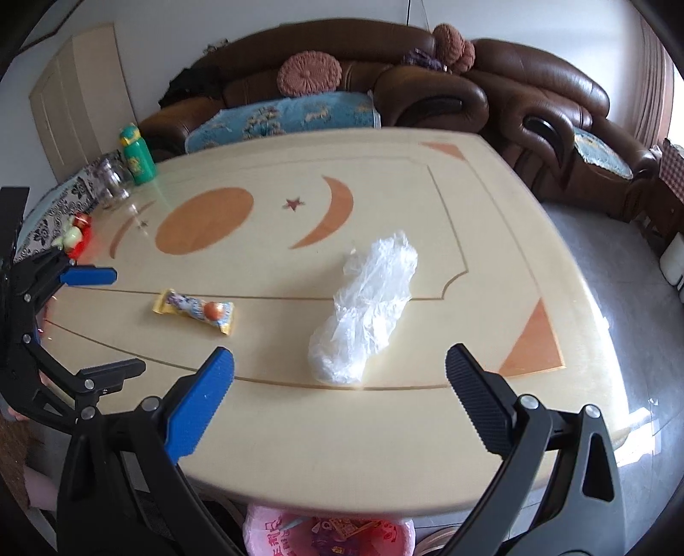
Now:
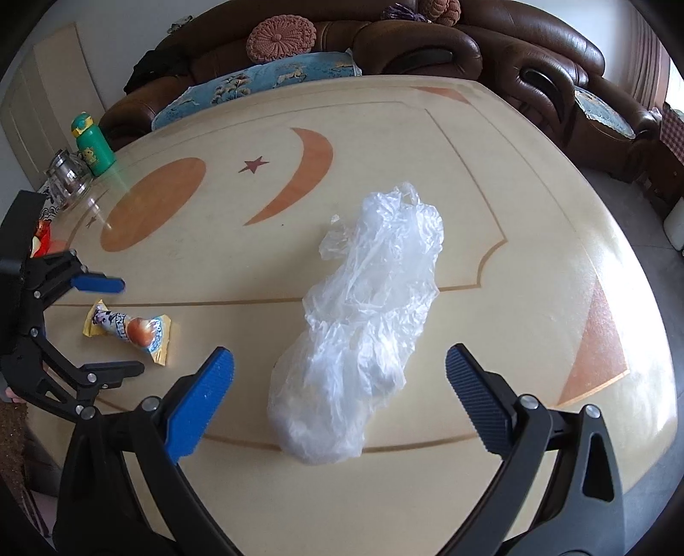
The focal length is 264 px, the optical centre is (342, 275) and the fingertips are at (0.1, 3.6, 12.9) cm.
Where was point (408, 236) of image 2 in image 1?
[395, 264]
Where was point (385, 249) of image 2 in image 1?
[382, 270]
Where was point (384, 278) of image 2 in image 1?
[380, 286]
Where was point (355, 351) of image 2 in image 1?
[362, 320]
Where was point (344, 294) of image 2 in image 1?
[357, 293]
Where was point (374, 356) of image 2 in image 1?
[372, 323]
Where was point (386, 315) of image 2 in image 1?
[380, 304]
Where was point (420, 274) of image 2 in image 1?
[401, 285]
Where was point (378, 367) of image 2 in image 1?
[373, 329]
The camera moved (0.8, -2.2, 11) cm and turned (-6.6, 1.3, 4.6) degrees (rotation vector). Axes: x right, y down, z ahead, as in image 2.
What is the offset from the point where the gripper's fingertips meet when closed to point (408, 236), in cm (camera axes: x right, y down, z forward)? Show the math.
Same point in image 1: (395, 264)
Lens distortion: small
Corrected for the turn = (395, 264) rotated by (6.6, -1.3, -4.6) degrees = (387, 229)
Parallax in x = 387 - 408 = -21 px
Pixels from centre = 387 - 342 = 45 px
Depth = (focal length · move right - pixels from centre · move ahead) / parallax = (264 · 0.8 - 45 · 11) / (-21) = (211.2 - 495) / (-21) = -283.8 / (-21) = 13.5 cm
Right of the camera = (x - centre x) · depth / focal length = (408 - 342) · 13.5 / 264 = 3.4 cm
Down from the camera = (y - centre y) · depth / focal length = (236 - 275) · 13.5 / 264 = -2.0 cm
Offset = (right, down, depth) - fingertips = (3.4, -2.0, 13.5) - (0.1, 3.6, 12.9) = (3.3, -5.6, 0.6) cm
Between the fingers? no
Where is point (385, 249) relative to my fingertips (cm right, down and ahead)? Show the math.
Same point in image 1: (382, 270)
Lens distortion: too large to triangulate
Depth ≈ 13.6 cm
Right of the camera = (x - centre x) · depth / focal length = (385 - 342) · 13.6 / 264 = 2.2 cm
Down from the camera = (y - centre y) · depth / focal length = (249 - 275) · 13.6 / 264 = -1.3 cm
Offset = (right, down, depth) - fingertips = (2.2, -1.3, 13.6) - (0.1, 3.6, 12.9) = (2.1, -4.9, 0.7) cm
Between the fingers? no
